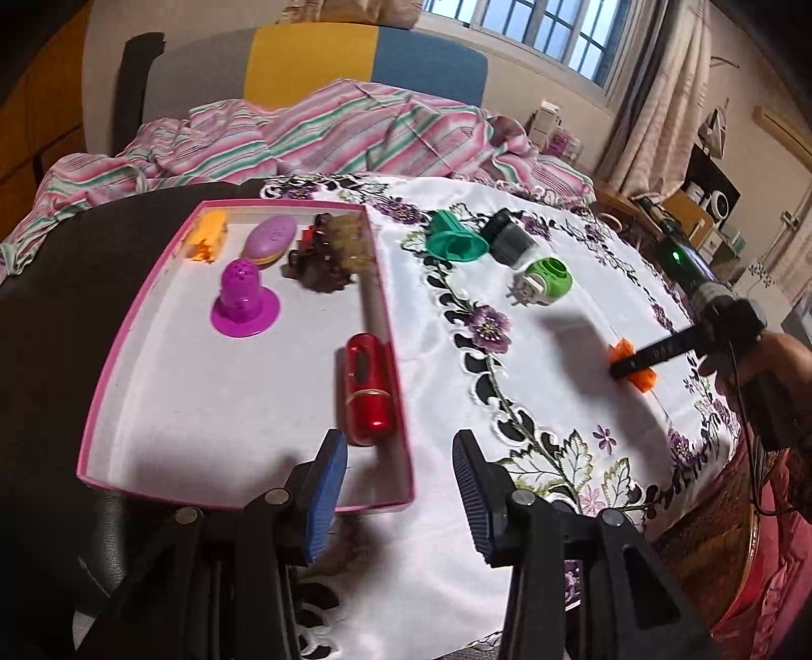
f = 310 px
Operator: The red capsule near (368, 389): how wide? Tell me briefly.
Robot: Around 1.0 inches, I'd say.
Operator: Where along the depth axis is the red capsule near (368, 389), counting from the camera? Tell me briefly.
Robot: 6.9 inches from the camera.
Operator: How far off is the pink-rimmed tray near (244, 493) from the red capsule near (368, 389)? Tell me briefly.
Robot: Looks like 3.7 inches.
